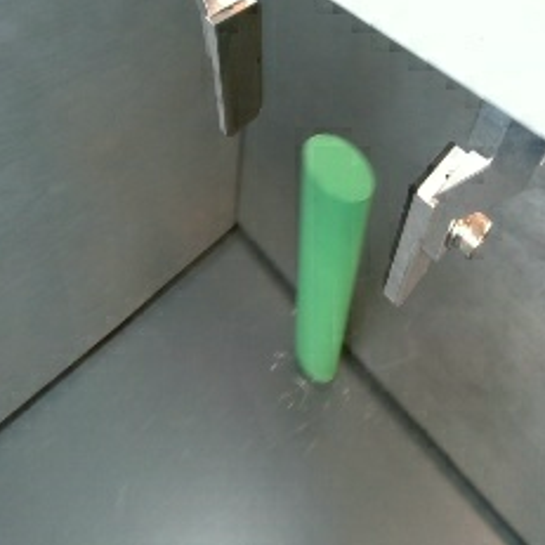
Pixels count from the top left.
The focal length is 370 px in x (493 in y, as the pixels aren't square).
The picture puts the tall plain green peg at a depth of 20.2 centimeters.
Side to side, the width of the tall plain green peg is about 3.7 centimeters.
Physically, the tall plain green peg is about 15.3 centimeters in length.
